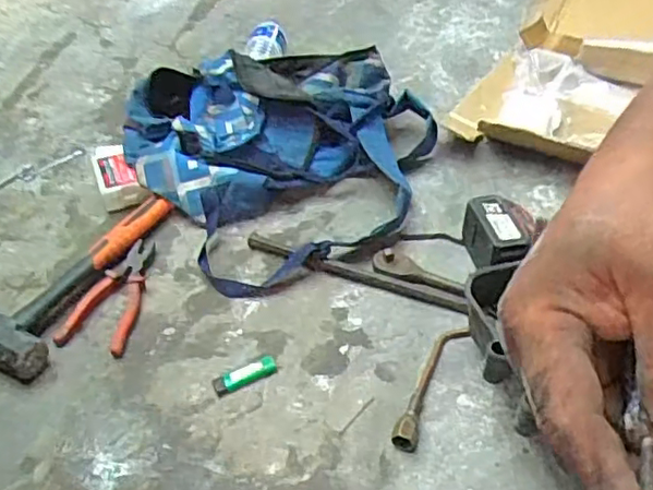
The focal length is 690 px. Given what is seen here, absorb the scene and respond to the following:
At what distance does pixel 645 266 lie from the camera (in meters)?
0.250

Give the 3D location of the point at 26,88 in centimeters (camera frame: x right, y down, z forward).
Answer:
(-56.4, -29.4, 129.6)

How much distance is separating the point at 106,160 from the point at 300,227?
327 mm

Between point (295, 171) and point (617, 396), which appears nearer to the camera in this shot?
point (617, 396)

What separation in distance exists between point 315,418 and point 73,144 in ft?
2.275

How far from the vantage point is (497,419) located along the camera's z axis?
0.787 m

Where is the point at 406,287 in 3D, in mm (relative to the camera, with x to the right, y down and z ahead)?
(107, 57, 924)

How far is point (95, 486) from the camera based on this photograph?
749 millimetres

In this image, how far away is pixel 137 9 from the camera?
61.44 inches

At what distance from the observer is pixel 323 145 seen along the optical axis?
42.15 inches

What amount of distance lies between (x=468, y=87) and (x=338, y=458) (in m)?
0.736

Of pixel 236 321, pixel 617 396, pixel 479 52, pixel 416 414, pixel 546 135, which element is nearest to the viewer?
pixel 617 396

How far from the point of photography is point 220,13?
1504 millimetres

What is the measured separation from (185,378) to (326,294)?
21.3 centimetres

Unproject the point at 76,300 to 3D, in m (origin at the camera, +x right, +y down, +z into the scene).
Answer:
(-0.334, 0.074, 0.922)

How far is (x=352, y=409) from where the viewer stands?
2.648 ft

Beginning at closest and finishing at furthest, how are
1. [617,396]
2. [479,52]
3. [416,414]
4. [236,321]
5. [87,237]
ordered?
1. [617,396]
2. [416,414]
3. [236,321]
4. [87,237]
5. [479,52]

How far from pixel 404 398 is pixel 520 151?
0.502 meters

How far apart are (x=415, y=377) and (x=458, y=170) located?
393 millimetres

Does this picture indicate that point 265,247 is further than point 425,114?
No

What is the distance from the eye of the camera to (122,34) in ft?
4.965

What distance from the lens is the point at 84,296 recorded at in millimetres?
926
